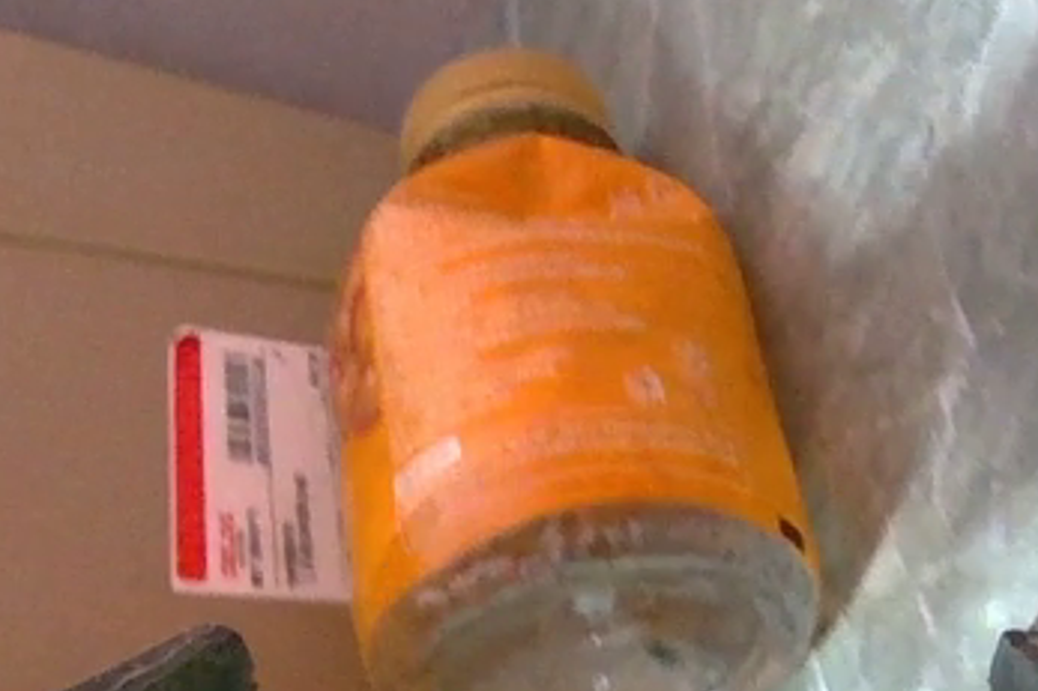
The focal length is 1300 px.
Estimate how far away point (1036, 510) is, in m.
0.155
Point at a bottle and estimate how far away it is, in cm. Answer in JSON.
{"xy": [584, 563], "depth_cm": 16.2}
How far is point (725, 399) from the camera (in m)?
0.175
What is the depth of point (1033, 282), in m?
0.158
